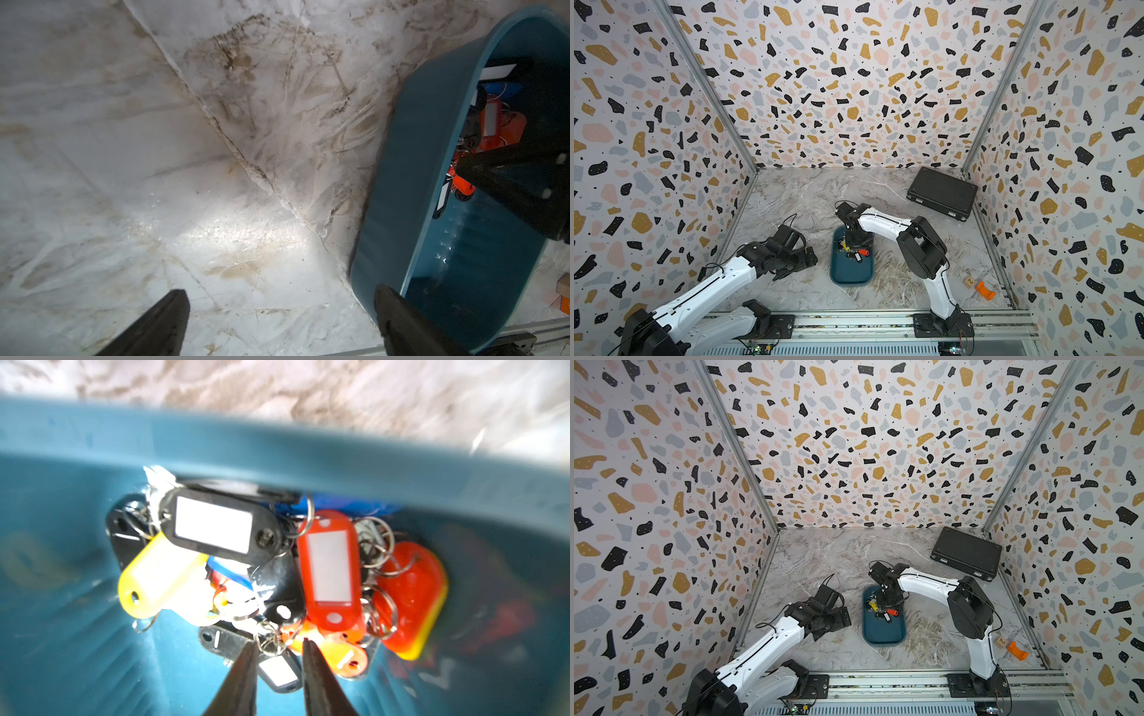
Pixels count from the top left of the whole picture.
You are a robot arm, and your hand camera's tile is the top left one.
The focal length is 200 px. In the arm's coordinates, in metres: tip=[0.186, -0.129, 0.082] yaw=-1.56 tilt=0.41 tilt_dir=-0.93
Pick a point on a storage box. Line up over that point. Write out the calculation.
Storage box: at (400, 185)
Spot straight below the gripper: (252, 230)
Offset right in the picture ≈ 0.104 m
Offset up in the picture ≈ 0.036 m
Picture right, in the arm's axes = (cos(yaw), sin(yaw)) = (cos(-1.56), sin(-1.56)) = (0.011, -1.000)
Picture up, in the arm's axes = (-sin(yaw), cos(yaw)) = (1.000, 0.011)
Move = offset right × picture right + offset up × picture up = 0.104 × (0.011, -1.000) + 0.036 × (1.000, 0.011) = (0.037, -0.104) m
Target = tip + move = (0.186, -0.129) + (0.037, -0.104) = (0.223, -0.233) m
Length of the move = √(0.037² + (-0.104)²) = 0.110 m
Lined up before moving (within 0.02 m)? 0.110 ≥ 0.02, so no
